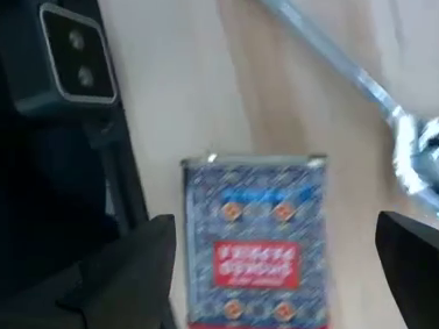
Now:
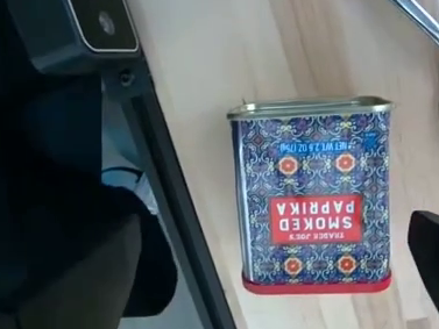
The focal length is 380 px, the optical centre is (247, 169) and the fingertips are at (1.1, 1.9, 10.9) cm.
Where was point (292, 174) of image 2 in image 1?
[235, 220]
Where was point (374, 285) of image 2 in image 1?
out of view
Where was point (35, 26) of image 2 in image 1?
[21, 73]
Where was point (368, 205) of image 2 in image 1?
[304, 254]
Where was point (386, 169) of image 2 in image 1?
[320, 220]
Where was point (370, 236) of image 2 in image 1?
[307, 285]
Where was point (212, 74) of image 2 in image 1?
[180, 128]
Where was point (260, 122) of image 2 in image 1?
[206, 169]
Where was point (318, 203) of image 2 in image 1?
[258, 248]
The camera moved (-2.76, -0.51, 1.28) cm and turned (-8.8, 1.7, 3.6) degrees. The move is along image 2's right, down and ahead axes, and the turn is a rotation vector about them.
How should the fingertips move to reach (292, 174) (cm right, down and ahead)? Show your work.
Same point in image 1: (235, 220)
Lens distortion: small
Without the rotation = (235, 220) rotated by (8.8, -1.7, -3.6) degrees = (225, 162)
Parallax in x = 225 − 292 = -67 px
Pixels from centre = 225 − 247 = -22 px
Depth = (focal length × move right − pixels from centre × move ahead) / parallax = (380 × (-2.76) − (-22) × 1.28) / (-67) = (-1048.8 − (-28.16)) / (-67) = -1020.64 / (-67) = 15.2 cm
Right of the camera = (x − centre x) × depth / focal length = (292 − 247) × 15.2 / 380 = 1.8 cm
Down from the camera = (y − centre y) × depth / focal length = (174 − 169) × 15.2 / 380 = 0.2 cm
Offset = (right, down, depth) − fingertips = (1.8, 0.2, 15.2) − (1.1, 1.9, 10.9) = (0.7, -1.7, 4.3) cm
If I closed now, would that point be between the fingertips? no
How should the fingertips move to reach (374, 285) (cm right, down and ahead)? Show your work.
Same point in image 1: out of view, so can't triangulate
Depth ≈ 16.0 cm
Right of the camera = (x − centre x) × depth / focal length = (374 − 247) × 16.0 / 380 = 5.3 cm
Down from the camera = (y − centre y) × depth / focal length = (285 − 169) × 16.0 / 380 = 4.9 cm
Offset = (right, down, depth) − fingertips = (5.3, 4.9, 16.0) − (1.1, 1.9, 10.9) = (4.2, 3.0, 5.1) cm
If I closed now, would that point be between the fingertips? no
